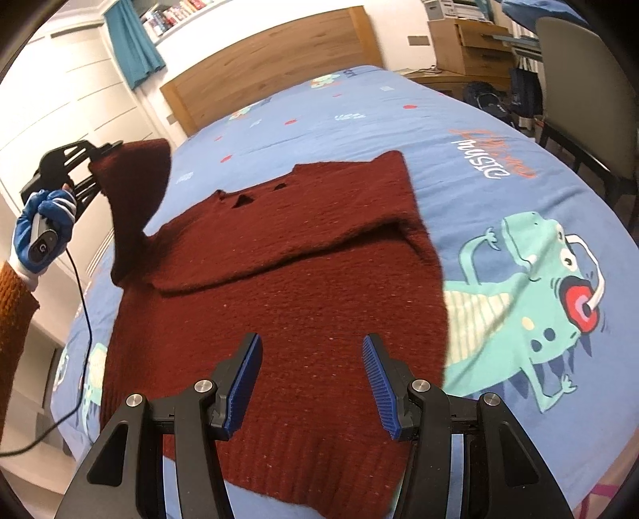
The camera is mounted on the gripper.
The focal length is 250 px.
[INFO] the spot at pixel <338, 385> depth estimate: 18.3 cm
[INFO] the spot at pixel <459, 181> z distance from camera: 29.1 cm
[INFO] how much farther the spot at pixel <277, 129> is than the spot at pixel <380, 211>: 44.8 cm
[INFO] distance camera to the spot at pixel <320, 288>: 24.2 cm
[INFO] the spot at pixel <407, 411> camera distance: 6.6 cm
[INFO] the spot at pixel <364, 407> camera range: 16.4 cm
